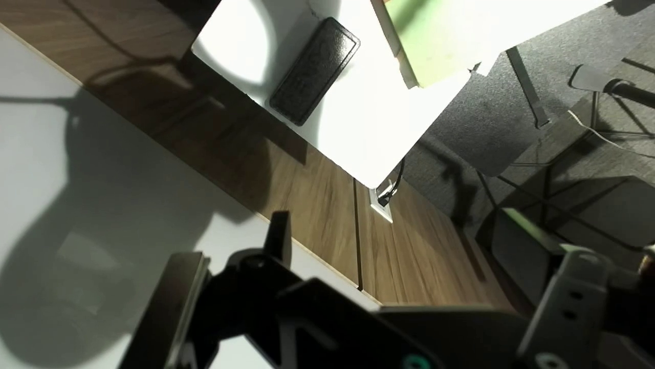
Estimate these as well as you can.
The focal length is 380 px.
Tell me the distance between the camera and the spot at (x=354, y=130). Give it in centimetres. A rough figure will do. 47
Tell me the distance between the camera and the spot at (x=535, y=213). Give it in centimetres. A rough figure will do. 135
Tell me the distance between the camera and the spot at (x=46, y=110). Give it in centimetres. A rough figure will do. 44
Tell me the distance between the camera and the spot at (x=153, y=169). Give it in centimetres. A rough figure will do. 50
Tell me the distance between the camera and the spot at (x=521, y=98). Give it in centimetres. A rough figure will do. 49
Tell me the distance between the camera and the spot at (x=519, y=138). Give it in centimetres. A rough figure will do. 51
